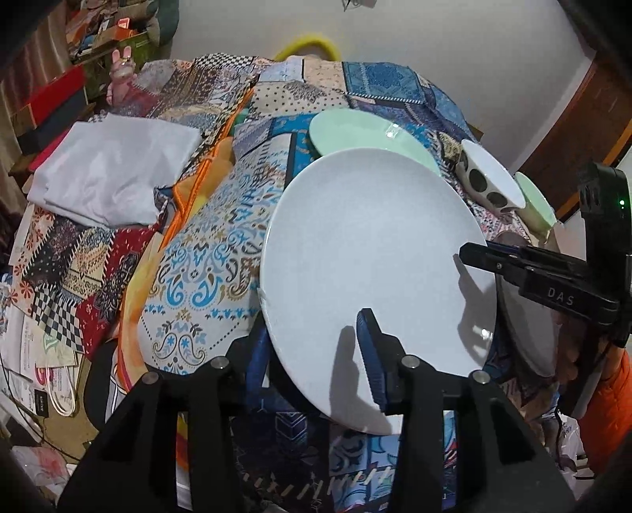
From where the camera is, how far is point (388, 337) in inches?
3.74

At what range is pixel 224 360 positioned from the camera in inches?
3.00

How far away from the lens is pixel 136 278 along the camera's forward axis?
195 mm

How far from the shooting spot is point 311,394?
99mm

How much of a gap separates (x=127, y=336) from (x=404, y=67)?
39.04 inches

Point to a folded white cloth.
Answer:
(111,170)

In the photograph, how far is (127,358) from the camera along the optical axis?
15.4 cm

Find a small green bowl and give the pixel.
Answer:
[535, 201]

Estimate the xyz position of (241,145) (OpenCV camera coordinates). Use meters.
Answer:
(-0.115, -0.168, 0.332)

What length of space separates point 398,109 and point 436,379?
0.716 meters

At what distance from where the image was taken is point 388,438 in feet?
0.415

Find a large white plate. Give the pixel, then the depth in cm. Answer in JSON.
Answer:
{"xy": [375, 257], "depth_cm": 15.6}

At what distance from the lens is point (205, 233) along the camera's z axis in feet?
0.633

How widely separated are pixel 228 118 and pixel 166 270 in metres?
0.389

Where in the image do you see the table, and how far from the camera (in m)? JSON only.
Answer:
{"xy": [190, 276], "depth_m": 0.171}

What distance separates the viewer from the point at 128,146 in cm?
36.1

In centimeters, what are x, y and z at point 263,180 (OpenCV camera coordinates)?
(-5.0, -7.0, 21.4)

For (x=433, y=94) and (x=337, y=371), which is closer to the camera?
(x=337, y=371)

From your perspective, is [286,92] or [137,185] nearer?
[137,185]

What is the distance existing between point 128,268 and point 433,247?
332mm
